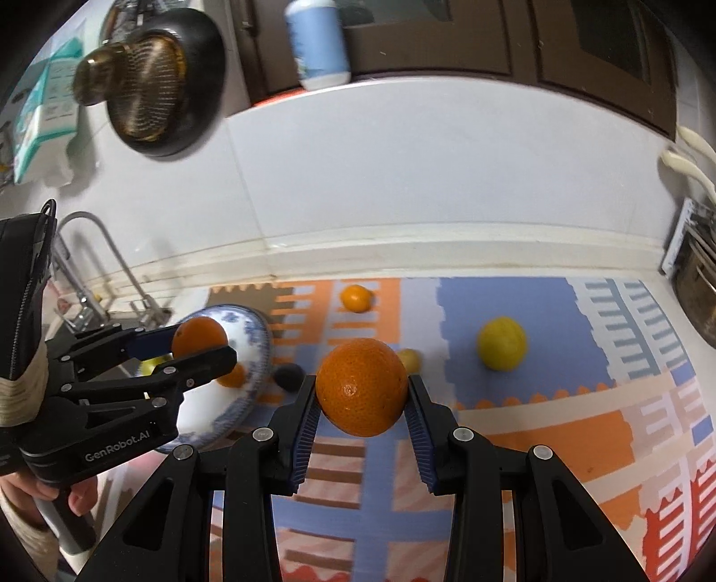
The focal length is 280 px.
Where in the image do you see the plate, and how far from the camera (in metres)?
[251, 331], 0.311 metres

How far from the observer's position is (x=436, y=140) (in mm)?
259

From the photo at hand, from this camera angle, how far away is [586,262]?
31.4 cm

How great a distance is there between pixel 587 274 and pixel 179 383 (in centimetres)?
47.1

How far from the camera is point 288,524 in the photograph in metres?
0.16

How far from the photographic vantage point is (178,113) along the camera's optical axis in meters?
0.21

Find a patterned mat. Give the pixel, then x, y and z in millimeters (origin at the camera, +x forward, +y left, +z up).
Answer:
(537, 425), at (188, -153, -103)

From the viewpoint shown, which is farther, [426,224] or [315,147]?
[426,224]

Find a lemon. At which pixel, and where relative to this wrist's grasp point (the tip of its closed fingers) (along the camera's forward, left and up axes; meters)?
(501, 343), offset (0.085, -0.119, 0.006)

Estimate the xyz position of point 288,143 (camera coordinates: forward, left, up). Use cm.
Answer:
(27.5, 8.7, 19.4)

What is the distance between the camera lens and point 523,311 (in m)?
0.28

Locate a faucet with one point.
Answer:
[122,256]

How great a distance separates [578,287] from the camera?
0.29 metres

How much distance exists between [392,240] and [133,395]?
0.32 meters

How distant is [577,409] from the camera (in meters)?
0.19

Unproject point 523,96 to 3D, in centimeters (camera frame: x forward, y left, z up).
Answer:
(19.9, -17.9, 23.5)

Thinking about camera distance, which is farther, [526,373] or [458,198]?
[458,198]

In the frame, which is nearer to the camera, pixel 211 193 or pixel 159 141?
pixel 159 141

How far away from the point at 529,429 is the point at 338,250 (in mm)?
307

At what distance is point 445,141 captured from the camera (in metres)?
0.26

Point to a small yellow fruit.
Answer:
[410, 358]

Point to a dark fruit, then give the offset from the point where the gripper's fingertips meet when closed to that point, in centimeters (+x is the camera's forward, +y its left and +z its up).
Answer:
[289, 376], offset (11.6, 6.9, -2.8)

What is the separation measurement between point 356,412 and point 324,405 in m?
0.01
